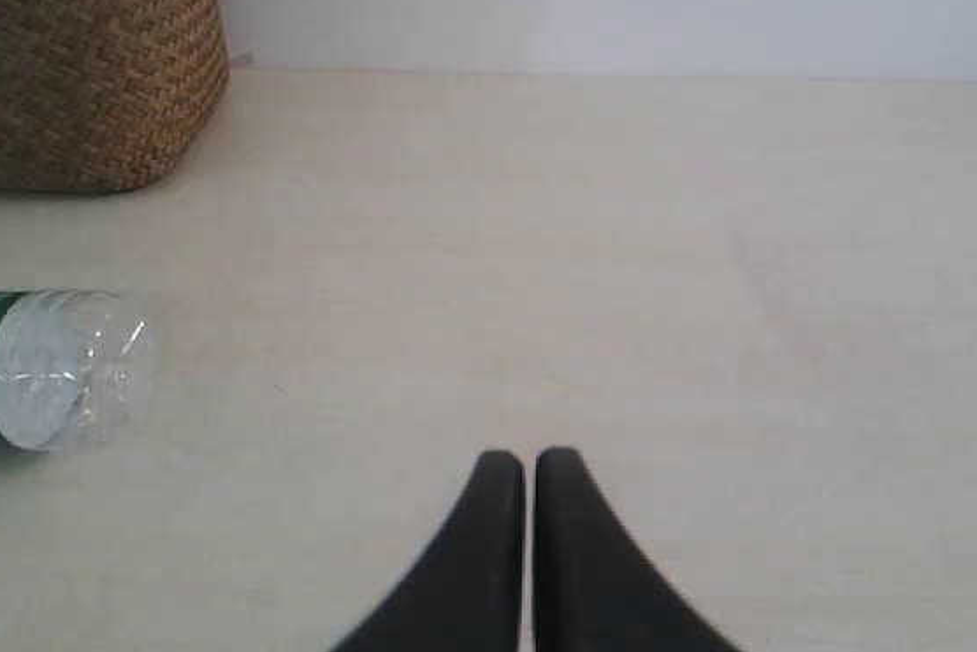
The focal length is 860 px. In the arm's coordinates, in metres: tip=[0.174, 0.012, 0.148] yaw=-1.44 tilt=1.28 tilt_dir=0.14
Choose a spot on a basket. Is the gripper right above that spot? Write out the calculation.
Basket: at (94, 41)
Where the gripper would land: below the image
Gap right in the image: about -0.229 m
Gap up in the image: about 0.359 m
Image right, in the arm's axes = (cos(yaw), sin(yaw)) = (cos(-1.44), sin(-1.44)) = (0.130, -0.991)
Image up, in the arm's axes = (-sin(yaw), cos(yaw)) = (0.991, 0.130)
Move = gap right * image right + gap up * image up = -0.229 * (0.130, -0.991) + 0.359 * (0.991, 0.130) = (0.326, 0.274) m
Target = tip + move = (0.174, 0.012) + (0.326, 0.274) = (0.500, 0.286) m
Length of the move = sqrt(0.326^2 + 0.274^2) = 0.426 m
Lined up (within 0.02 m)? 0.426 >= 0.02, so no
